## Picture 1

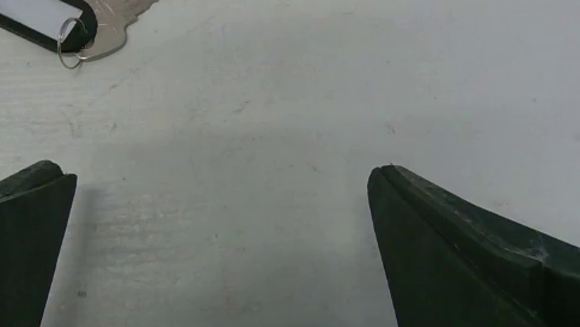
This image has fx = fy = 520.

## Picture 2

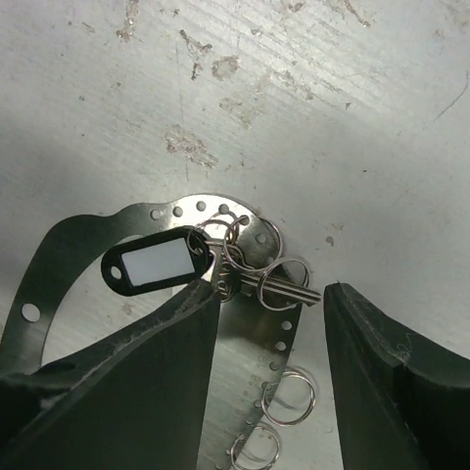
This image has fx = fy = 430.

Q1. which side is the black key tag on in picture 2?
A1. left

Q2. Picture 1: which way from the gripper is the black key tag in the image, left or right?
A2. left

